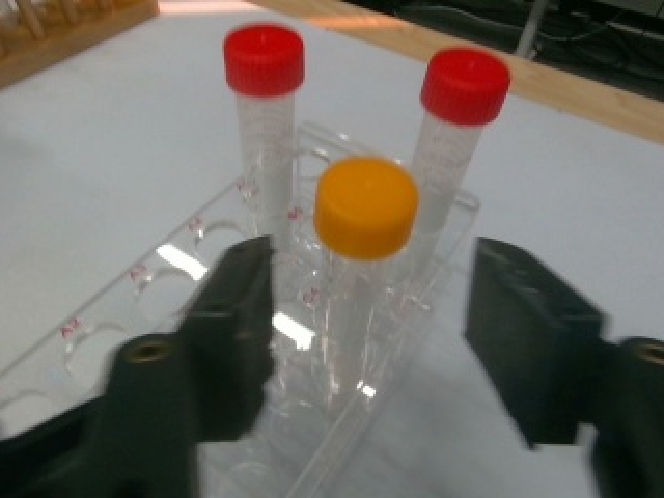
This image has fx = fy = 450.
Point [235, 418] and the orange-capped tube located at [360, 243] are 39 mm apart.
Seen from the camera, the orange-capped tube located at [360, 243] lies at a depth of 89 mm.
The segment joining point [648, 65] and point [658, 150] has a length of 1671 mm.
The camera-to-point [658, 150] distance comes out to 296 mm.
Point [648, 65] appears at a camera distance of 1582 mm.
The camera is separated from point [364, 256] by 91 mm.
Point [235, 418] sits 79 mm from the camera.
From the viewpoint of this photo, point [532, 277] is 82 mm away.
